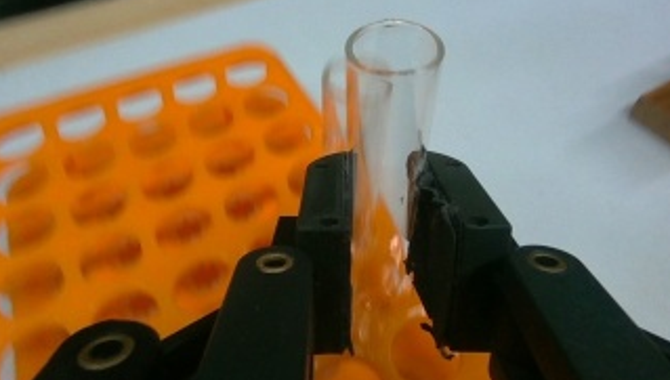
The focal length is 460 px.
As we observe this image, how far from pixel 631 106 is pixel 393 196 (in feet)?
0.769

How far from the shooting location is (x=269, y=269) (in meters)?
0.070

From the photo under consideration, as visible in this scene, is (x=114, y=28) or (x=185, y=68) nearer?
(x=185, y=68)

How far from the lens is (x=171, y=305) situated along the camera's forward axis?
0.419 ft

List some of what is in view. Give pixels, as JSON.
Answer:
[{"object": "clear glass tube", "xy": [393, 124]}]

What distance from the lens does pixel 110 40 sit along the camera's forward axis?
0.949 feet

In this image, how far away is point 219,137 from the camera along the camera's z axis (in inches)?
6.67

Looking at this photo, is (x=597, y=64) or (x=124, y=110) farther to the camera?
(x=597, y=64)

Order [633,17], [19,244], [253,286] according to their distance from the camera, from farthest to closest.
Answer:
[633,17]
[19,244]
[253,286]

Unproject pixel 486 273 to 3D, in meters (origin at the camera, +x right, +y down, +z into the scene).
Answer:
(0.025, 0.014, 0.076)

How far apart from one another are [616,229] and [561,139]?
0.185ft

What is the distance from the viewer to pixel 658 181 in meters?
0.216

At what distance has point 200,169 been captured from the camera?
0.159 metres

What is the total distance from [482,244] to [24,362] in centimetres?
11.9

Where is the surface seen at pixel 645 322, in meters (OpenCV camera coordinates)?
(0.119, 0.050, 0.173)

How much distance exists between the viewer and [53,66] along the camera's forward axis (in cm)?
27.4

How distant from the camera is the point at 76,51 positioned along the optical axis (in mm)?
283
